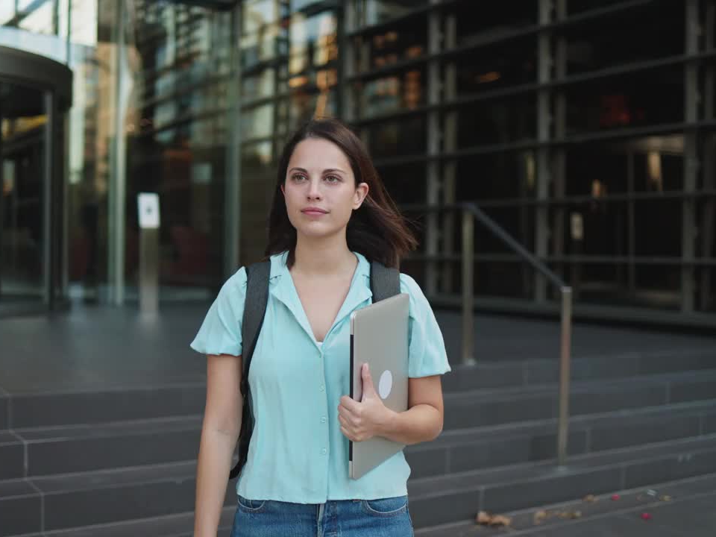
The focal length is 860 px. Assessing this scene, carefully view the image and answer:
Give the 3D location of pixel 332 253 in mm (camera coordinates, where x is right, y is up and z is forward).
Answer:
(-52, 29, 1739)

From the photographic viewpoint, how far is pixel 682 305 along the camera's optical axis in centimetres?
775

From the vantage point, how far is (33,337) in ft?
22.4

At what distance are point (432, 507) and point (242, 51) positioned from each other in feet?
28.7

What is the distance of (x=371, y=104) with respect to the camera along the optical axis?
10882 mm

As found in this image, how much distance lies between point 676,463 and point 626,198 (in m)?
3.68

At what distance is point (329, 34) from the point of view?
11346 mm

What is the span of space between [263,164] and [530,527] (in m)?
8.14

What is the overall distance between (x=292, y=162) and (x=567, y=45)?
7.65 meters

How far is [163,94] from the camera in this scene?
11029 millimetres

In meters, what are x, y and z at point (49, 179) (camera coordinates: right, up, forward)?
(-3.18, 0.92, 8.83)

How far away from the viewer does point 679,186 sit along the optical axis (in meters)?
7.81

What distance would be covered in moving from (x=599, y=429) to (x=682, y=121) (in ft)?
12.5

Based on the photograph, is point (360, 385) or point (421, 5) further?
point (421, 5)

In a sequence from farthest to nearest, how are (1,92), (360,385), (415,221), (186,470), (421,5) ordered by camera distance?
(421,5) → (1,92) → (186,470) → (415,221) → (360,385)

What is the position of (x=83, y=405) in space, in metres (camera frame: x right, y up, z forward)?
(-1.34, -0.67, 4.17)

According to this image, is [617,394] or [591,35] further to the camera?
[591,35]

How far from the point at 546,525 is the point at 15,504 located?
95.0 inches

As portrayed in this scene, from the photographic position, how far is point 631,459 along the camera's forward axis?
495 centimetres

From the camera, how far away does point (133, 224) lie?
35.6 feet

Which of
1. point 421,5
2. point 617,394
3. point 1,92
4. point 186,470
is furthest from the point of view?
point 421,5

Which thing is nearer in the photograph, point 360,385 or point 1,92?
point 360,385

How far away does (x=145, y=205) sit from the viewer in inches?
373
